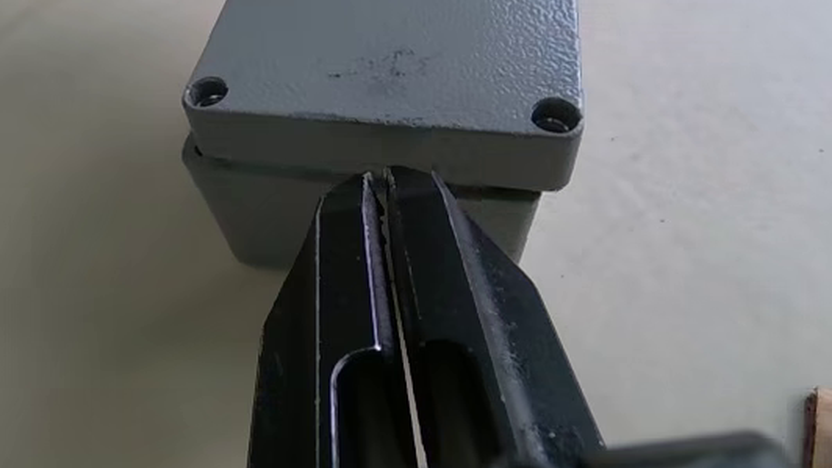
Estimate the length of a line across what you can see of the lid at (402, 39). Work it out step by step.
Physical size ≈ 6.7 cm
Edges: (210, 39), (577, 39)
Apparent size = 577 - 210 = 367 px
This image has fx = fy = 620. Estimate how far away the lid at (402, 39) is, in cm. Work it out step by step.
Distance = focal length · physical size / apparent size = 620 · 6.7 / 367 = 11.3 cm
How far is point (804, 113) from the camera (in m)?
0.183
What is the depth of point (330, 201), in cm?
9.7
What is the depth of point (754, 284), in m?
0.154
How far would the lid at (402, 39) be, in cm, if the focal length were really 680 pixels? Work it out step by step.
Distance = focal length · physical size / apparent size = 680 · 6.7 / 367 = 12.4 cm
